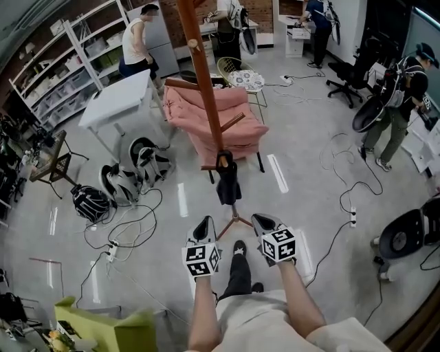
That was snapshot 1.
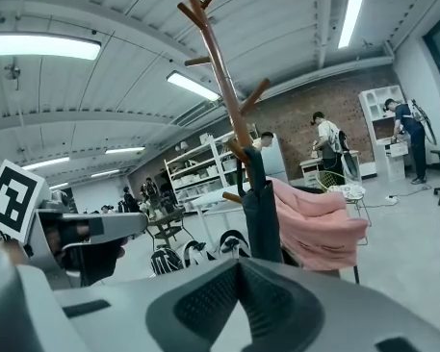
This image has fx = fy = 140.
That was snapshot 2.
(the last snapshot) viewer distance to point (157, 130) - 398 centimeters
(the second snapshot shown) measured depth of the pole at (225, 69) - 30 centimeters
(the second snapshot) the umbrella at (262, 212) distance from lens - 25 centimeters
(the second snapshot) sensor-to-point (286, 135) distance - 306 centimeters
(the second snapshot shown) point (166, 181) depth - 464 centimeters
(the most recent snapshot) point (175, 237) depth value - 258 centimeters
